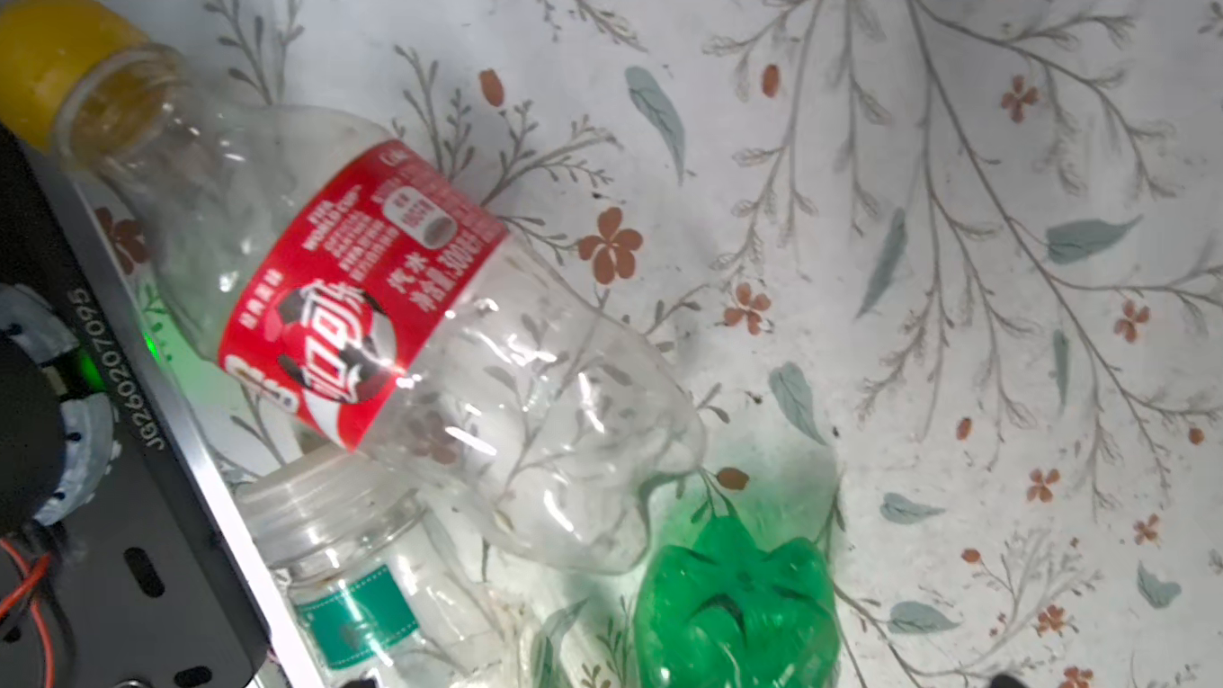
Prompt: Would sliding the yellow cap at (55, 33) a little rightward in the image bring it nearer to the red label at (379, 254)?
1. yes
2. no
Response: 1.

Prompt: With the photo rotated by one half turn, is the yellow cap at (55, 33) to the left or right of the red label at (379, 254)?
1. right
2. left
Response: 1.

